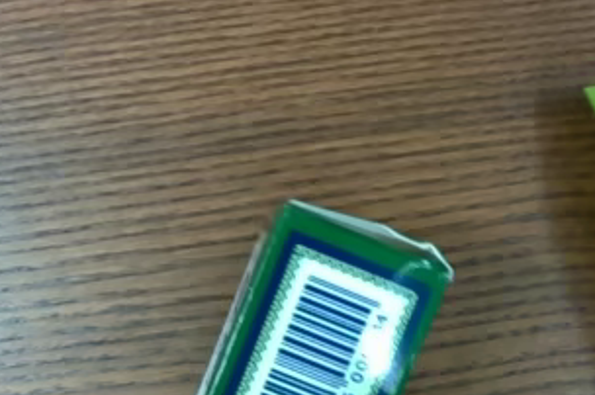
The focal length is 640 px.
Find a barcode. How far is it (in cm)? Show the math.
Location: (325, 329)
Endpoints: (277, 356), (344, 384)
Apparent span = sqrt((344 - 277)^2 + (384 - 356)^2) = 73 px
Actual span: about 1.1 cm
Depth = focal length * actual span / apparent span = 640 * 1.1 / 73 = 9.6 cm
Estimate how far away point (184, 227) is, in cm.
12.0
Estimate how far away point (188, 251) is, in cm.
12.0
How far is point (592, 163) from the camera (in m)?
0.117
